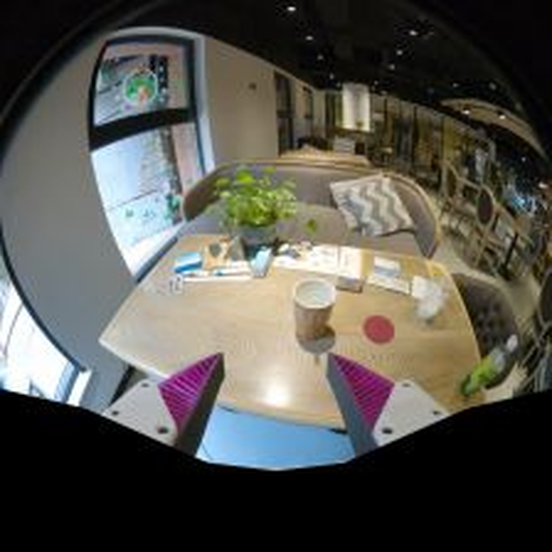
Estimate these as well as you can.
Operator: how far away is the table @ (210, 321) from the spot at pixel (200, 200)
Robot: That's roughly 1291 millimetres.
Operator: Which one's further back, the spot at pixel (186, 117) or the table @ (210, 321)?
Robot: My answer is the spot at pixel (186, 117).
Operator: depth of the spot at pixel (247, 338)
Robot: Maybe 510 millimetres.
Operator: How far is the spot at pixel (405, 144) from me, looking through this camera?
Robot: I'd estimate 4307 millimetres.
